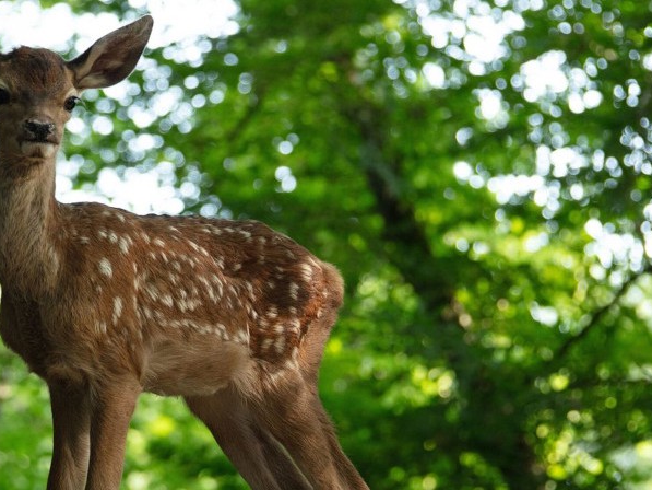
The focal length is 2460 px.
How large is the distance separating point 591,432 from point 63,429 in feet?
35.7

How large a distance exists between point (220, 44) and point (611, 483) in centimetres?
493

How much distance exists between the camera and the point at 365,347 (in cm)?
2220

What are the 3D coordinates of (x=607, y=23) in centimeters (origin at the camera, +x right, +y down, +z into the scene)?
(214, -168, 1877)

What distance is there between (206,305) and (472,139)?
35.0 ft

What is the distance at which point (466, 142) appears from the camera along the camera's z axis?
1994 cm

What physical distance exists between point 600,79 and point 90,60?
29.0ft

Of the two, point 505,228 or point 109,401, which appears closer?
point 109,401

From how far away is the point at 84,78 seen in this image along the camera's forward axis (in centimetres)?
922

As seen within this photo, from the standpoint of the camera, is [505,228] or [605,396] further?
[505,228]

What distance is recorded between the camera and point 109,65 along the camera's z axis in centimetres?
949

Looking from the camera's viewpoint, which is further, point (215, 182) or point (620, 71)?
point (215, 182)

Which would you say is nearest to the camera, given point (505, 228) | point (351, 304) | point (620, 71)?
point (620, 71)

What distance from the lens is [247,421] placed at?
9.86 m

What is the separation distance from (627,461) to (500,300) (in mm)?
21131

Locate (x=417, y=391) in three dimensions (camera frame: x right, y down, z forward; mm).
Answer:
(922, 1467, 24751)

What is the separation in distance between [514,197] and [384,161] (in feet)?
4.13

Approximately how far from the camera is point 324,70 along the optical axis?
22264 millimetres

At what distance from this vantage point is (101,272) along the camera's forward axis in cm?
866

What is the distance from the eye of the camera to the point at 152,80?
20.3 meters

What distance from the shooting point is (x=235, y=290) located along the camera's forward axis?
9673mm

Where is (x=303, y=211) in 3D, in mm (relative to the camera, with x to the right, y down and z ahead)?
(-193, -281, 20709)

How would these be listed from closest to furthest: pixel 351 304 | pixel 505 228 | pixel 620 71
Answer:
1. pixel 620 71
2. pixel 351 304
3. pixel 505 228
